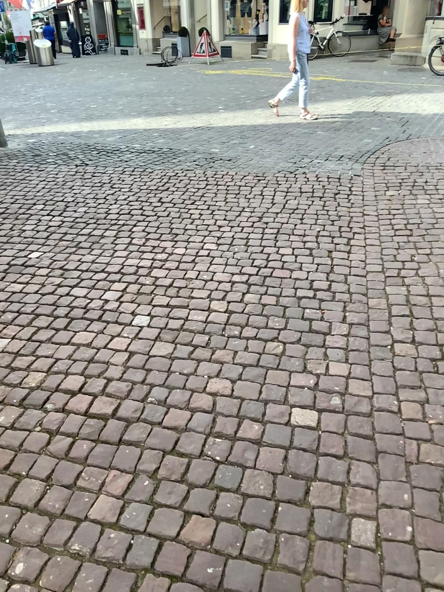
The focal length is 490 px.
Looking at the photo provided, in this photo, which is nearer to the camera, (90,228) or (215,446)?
(215,446)

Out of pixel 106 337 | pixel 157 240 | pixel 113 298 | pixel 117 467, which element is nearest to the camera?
pixel 117 467

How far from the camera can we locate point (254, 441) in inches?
74.0

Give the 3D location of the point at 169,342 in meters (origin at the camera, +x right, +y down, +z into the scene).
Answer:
(-0.27, 0.27, 2.47)

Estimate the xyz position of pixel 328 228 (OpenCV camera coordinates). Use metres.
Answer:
(0.82, -0.46, 3.73)

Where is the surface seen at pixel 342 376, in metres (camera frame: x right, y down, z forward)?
(0.55, 0.40, 2.20)

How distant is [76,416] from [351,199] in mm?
3164

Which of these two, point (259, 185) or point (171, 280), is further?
point (259, 185)

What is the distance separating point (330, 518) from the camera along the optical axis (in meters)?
1.59

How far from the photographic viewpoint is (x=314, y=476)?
1728mm

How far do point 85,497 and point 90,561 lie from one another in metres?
0.24

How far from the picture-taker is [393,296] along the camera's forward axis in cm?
279

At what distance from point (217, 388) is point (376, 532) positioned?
0.87 m

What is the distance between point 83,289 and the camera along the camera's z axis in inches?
118

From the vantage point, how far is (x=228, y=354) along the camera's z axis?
7.81 feet

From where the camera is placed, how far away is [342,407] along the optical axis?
2029mm

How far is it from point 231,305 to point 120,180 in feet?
8.85

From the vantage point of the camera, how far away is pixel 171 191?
4.60 metres

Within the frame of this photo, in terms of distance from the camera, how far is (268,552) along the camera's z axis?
1497 mm

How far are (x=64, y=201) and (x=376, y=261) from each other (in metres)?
2.81

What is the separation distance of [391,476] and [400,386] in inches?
19.9

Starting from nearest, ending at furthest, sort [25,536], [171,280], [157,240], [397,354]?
[25,536]
[397,354]
[171,280]
[157,240]

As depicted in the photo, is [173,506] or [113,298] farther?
[113,298]
